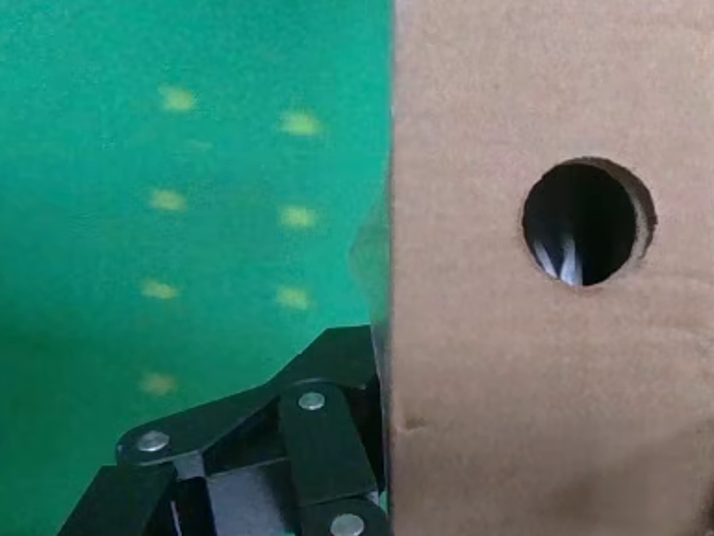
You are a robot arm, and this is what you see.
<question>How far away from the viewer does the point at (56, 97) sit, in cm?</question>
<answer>49.6</answer>
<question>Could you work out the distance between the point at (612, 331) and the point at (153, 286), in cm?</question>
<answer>40.2</answer>
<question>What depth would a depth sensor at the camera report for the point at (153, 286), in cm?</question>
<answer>48.5</answer>
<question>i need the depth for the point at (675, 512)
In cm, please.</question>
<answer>11.2</answer>
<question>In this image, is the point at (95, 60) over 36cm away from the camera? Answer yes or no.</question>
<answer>yes</answer>
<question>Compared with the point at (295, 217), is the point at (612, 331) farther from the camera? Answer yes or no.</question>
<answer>no</answer>
